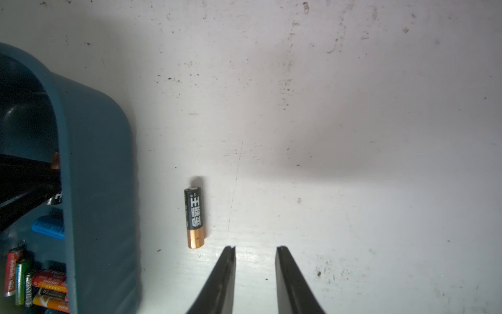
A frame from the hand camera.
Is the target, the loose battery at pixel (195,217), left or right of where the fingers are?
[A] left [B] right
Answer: A
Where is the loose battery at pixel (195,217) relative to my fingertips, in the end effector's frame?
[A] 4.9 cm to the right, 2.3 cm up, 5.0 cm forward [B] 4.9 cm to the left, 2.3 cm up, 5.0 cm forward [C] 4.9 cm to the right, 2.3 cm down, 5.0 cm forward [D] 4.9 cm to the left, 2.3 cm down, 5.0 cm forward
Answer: D
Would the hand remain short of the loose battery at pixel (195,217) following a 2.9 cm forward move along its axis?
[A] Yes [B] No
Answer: A
